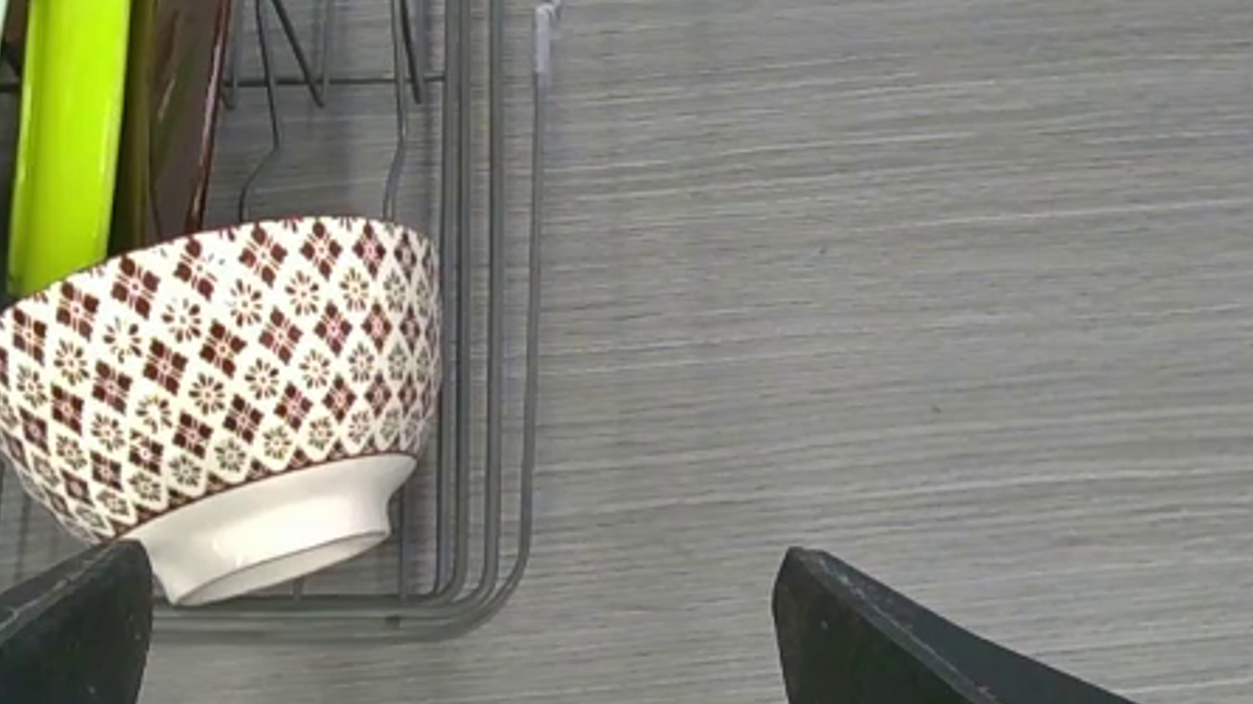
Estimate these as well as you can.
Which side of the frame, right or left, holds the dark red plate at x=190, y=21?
left
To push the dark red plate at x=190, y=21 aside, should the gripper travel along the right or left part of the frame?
left
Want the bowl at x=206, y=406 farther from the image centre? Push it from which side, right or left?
right
